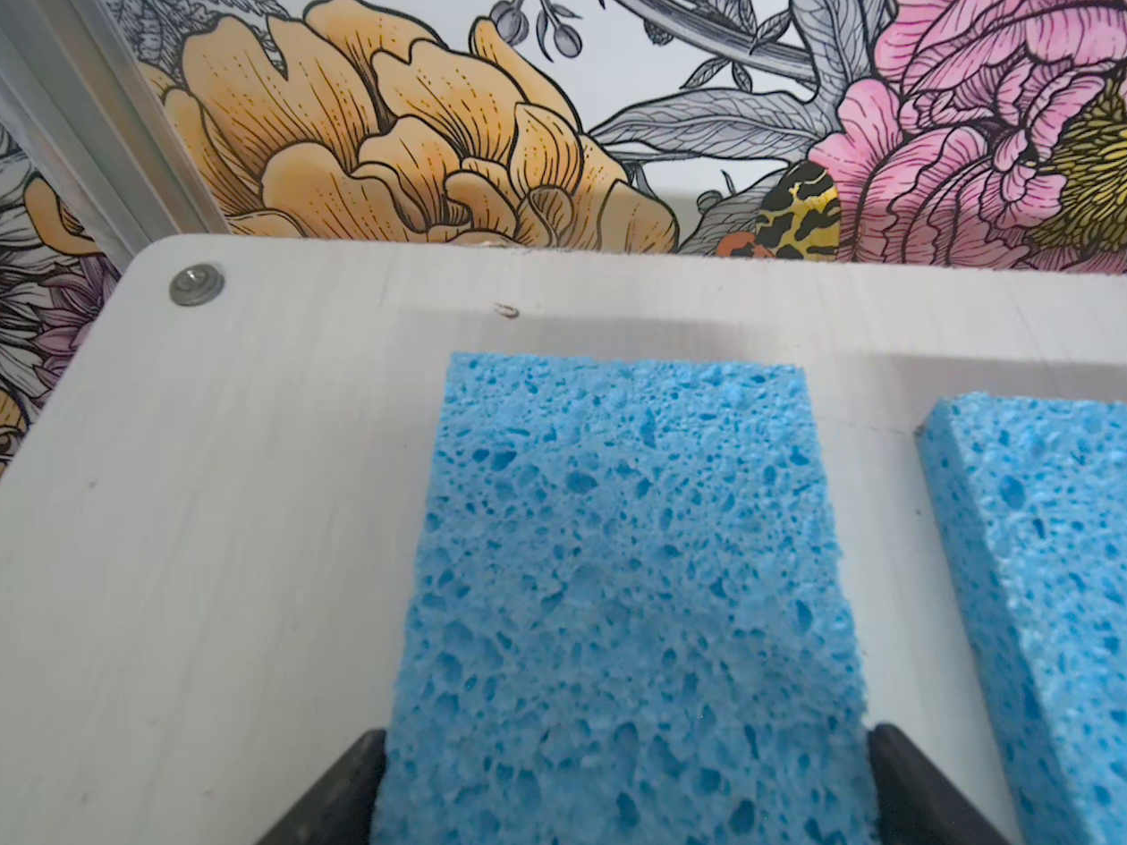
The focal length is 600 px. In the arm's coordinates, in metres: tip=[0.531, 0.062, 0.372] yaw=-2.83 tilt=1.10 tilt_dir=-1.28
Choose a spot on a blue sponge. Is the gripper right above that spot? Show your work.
Blue sponge: pixel (656, 548)
Spot straight below the gripper: (624, 782)
Gap right in the picture ≈ 0.004 m
Gap up in the picture ≈ 0.027 m
Picture right, in the arm's axes = (cos(yaw), sin(yaw)) = (cos(-2.83), sin(-2.83)) = (-0.952, -0.307)
Picture up, in the arm's axes = (-sin(yaw), cos(yaw)) = (0.307, -0.952)
Move = gap right * picture right + gap up * picture up = 0.004 * (-0.952, -0.307) + 0.027 * (0.307, -0.952) = (0.004, -0.027) m
New position = tip + move = (0.531, 0.062) + (0.004, -0.027) = (0.535, 0.035) m
Distance to move = sqrt(0.004^2 + (-0.027)^2) = 0.027 m
Lined up (within 0.02 m)? 0.027 >= 0.02, so no
